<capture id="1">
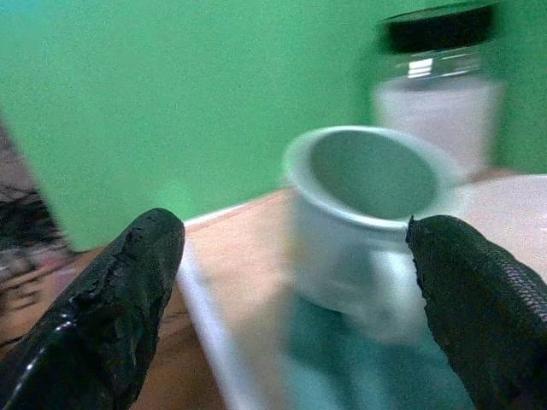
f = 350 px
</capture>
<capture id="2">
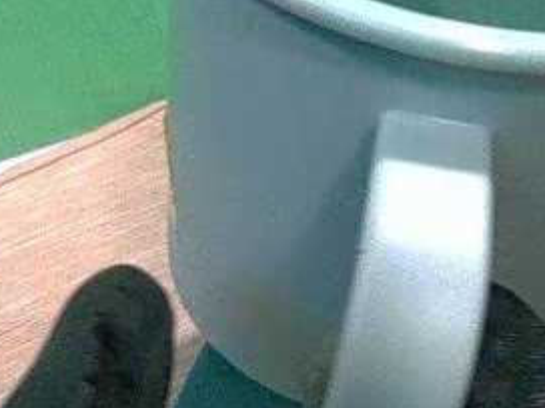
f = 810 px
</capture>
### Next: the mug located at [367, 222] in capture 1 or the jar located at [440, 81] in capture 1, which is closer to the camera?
the mug

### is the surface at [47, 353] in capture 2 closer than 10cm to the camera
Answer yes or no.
yes

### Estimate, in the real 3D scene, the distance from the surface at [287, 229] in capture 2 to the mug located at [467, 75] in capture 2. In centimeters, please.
3.6cm

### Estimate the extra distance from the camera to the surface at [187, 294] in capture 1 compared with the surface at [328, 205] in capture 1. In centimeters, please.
11.5cm

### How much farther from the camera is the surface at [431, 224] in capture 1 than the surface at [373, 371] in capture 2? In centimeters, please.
2.1cm

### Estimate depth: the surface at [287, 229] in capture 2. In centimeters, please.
11.0cm

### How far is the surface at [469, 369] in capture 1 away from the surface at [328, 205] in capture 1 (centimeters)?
9.7cm

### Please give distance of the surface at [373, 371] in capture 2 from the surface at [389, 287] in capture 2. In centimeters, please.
0.8cm

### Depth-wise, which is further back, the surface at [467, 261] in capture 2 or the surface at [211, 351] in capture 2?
the surface at [211, 351] in capture 2

